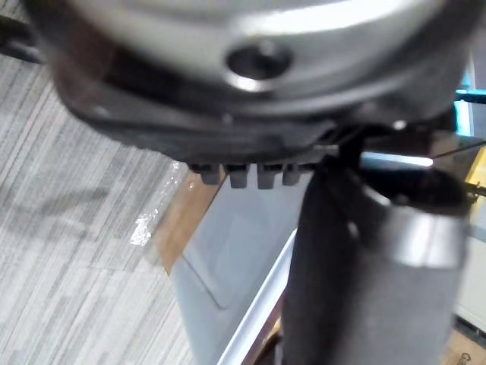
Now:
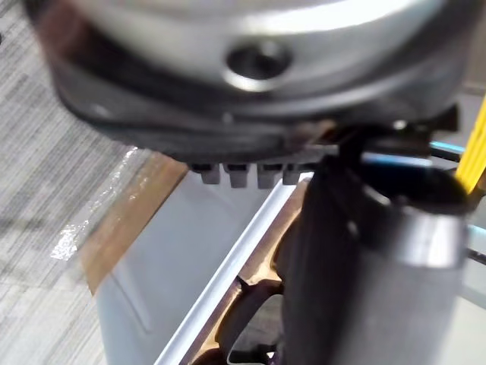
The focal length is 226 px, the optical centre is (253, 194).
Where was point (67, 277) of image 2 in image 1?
[145, 261]
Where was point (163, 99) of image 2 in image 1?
on the gripper
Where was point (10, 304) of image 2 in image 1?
[101, 286]
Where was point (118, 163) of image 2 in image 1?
hidden
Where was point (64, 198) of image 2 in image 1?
[134, 190]
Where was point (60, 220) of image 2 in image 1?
[134, 210]
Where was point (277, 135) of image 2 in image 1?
on the gripper
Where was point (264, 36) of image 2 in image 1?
moved
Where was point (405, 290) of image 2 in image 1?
moved
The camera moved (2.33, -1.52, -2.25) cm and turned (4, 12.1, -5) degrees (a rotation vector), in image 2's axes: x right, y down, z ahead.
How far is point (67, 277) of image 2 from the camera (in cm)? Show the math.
Match in image 1: (145, 261)
Lens distortion: small
Without the rotation = (145, 261) rotated by (-4, -12.1, 5) degrees = (67, 276)
Parallax in y = 276 − 277 = -1 px, too small to triangulate
Estimated depth ≈ 76.1 cm
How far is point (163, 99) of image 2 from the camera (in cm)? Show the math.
Match in image 1: it moves with the camera, so can't triangulate
Estimated depth ≈ 4.4 cm
